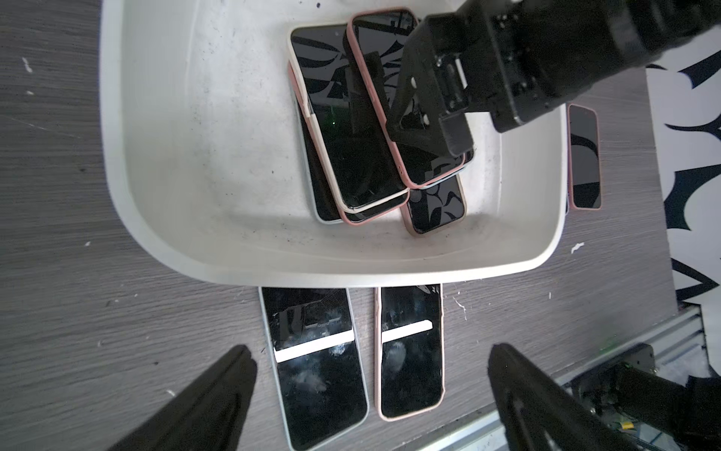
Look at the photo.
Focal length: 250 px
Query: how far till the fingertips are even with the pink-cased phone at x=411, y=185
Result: The pink-cased phone at x=411, y=185: 15.0 cm.
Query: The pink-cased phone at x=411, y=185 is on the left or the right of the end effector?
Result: Confirmed: right.
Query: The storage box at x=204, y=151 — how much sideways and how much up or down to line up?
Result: Adjust 13.1 cm left and 4.2 cm up.
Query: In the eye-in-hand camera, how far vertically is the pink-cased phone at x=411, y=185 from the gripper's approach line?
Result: Target offset 1.2 cm up.
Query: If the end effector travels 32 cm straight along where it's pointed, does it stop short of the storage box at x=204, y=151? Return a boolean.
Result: False
